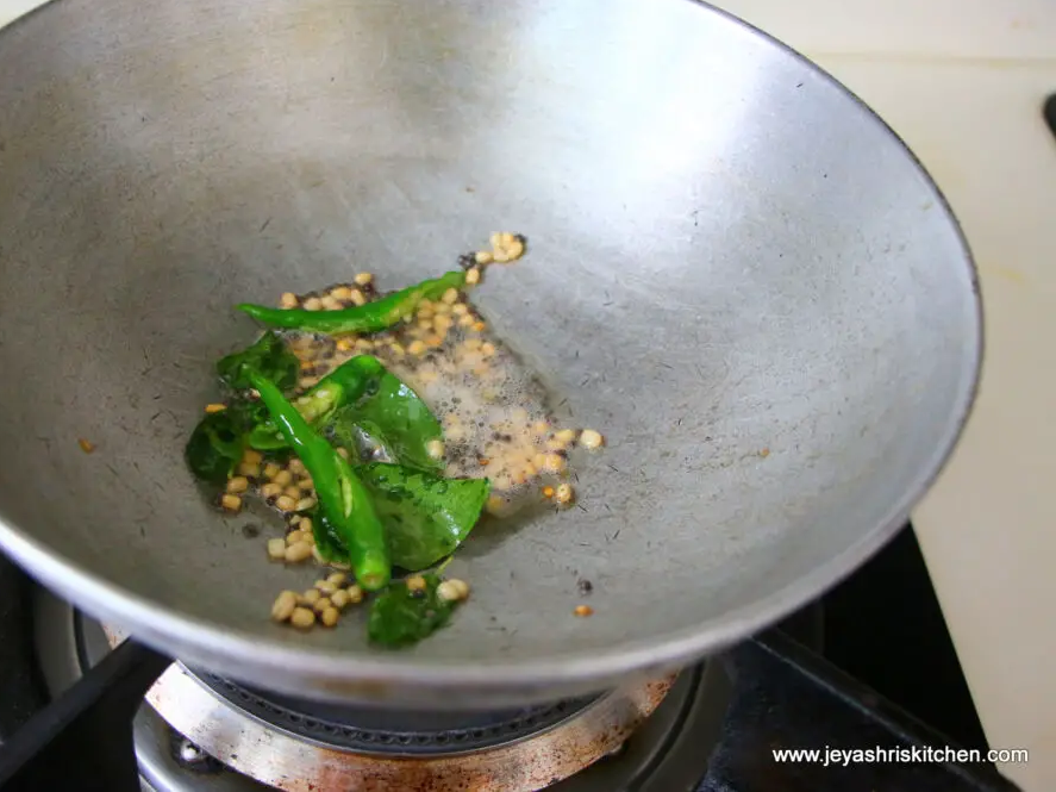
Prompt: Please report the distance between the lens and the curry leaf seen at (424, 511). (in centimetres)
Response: 29.5 cm

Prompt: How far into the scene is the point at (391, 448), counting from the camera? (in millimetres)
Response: 315 mm

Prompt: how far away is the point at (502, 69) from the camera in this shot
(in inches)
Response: 13.1 in

